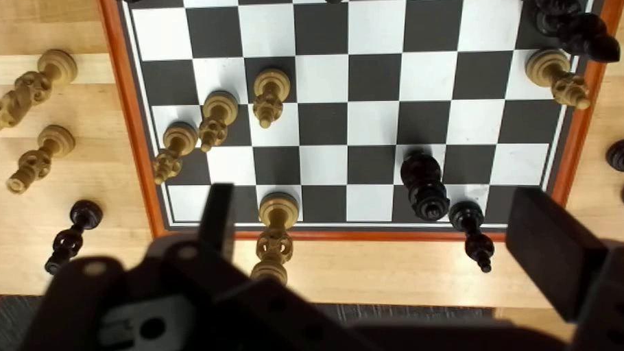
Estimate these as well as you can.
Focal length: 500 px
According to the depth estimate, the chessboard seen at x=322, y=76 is 38.7 centimetres from the camera.
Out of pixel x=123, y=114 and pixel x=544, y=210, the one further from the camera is pixel x=123, y=114.
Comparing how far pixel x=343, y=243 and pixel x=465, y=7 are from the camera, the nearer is pixel x=465, y=7.
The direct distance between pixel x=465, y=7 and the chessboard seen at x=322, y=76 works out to 11.3 centimetres.
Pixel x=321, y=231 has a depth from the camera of 47.5 centimetres.
